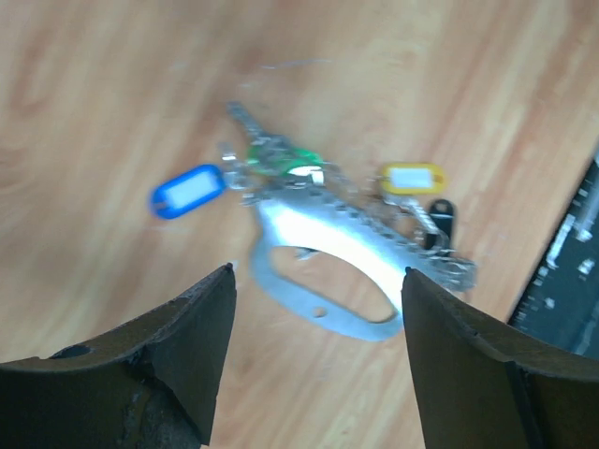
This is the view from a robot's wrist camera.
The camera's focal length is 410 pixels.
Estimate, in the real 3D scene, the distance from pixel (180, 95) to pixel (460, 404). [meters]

Just about 0.230 m.

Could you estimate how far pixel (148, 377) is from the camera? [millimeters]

74 mm from the camera.

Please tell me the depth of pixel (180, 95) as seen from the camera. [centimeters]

25.2 cm from the camera.

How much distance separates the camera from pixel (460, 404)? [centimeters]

Estimated at 8.7 cm.

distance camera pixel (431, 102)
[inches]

Roughly 11.0 in.

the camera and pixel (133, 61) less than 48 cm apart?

Yes.

